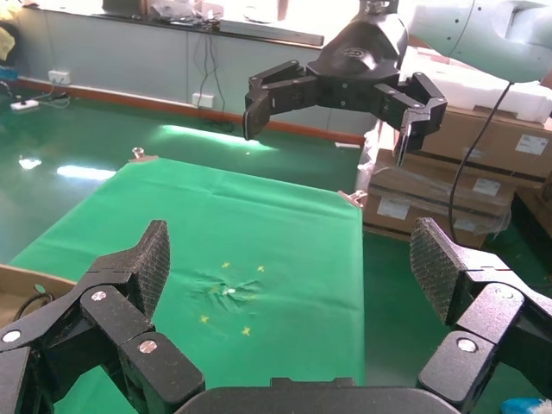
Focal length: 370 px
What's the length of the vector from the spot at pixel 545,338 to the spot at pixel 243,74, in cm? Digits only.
263.0
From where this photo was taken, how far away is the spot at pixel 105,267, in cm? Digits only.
11.7
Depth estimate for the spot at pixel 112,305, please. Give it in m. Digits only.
0.098
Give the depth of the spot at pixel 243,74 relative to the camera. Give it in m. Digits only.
2.535
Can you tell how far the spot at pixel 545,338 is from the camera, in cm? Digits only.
9.9
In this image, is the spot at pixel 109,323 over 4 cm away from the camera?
yes
